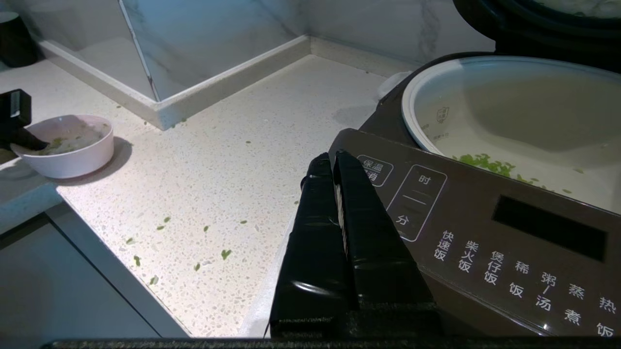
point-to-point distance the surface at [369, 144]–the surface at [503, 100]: 26.4 cm
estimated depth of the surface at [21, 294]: 51.7 cm
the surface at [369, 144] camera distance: 19.2 cm
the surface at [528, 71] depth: 33.9 cm
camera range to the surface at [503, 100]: 36.5 cm
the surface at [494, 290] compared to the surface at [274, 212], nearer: the surface at [494, 290]
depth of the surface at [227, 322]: 31.6 cm
